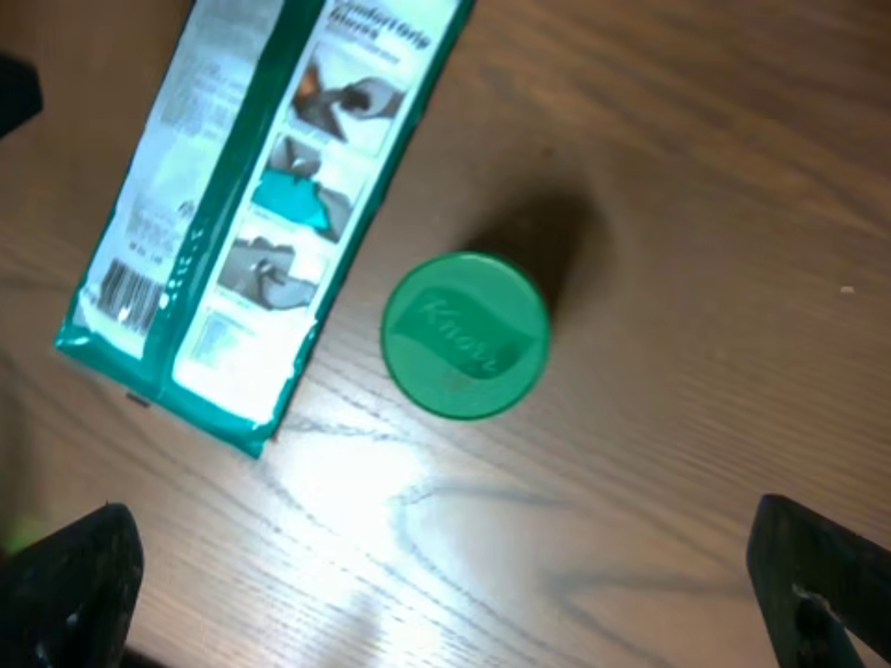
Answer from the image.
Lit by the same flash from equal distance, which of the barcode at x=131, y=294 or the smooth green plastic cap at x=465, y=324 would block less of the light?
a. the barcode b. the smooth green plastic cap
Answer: a
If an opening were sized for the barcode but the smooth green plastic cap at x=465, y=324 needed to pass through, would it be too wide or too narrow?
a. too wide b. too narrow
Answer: b
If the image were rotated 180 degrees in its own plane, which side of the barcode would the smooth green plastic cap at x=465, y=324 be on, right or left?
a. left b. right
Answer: a
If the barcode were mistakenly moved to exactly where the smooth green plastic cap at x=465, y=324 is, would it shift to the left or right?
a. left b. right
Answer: b
